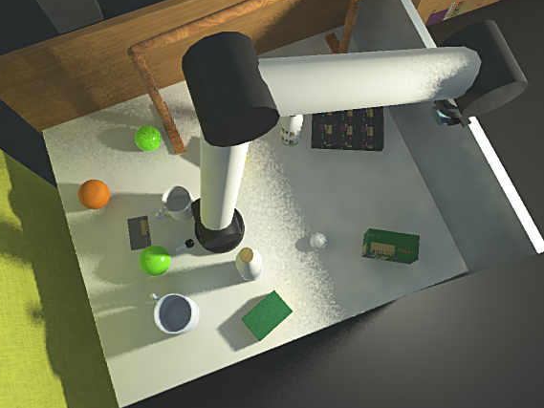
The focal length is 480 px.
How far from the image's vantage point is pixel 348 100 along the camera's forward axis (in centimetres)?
63.0

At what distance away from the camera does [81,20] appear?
219.4 centimetres

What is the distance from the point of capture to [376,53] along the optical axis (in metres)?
0.645

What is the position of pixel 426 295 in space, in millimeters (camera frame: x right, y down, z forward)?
(613, 364, 1899)

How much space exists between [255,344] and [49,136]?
80.1cm

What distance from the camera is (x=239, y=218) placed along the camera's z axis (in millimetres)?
1212

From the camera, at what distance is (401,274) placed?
3.963 ft

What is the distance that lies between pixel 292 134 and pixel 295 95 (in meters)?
0.632

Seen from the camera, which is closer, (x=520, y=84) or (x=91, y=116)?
(x=520, y=84)

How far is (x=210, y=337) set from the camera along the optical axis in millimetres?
1166

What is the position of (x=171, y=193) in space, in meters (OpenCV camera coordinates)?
(-0.258, -0.027, 1.218)

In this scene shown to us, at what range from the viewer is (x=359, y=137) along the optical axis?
127.7 centimetres

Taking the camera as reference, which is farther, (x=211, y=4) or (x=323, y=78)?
(x=211, y=4)

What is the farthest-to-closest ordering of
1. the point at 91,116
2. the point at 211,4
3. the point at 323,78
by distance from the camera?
the point at 91,116, the point at 211,4, the point at 323,78

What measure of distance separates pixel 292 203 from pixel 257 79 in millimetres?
714

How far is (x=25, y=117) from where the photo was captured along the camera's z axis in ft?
4.044

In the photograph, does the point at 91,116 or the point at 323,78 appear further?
the point at 91,116

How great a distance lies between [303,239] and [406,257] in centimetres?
25.8

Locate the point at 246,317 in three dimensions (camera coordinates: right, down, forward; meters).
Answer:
(-0.062, 0.273, 1.139)

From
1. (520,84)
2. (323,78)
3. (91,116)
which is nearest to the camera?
(323,78)

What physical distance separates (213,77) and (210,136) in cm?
6.9

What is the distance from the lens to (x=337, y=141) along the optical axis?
1273 mm

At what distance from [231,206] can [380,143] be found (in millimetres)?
510
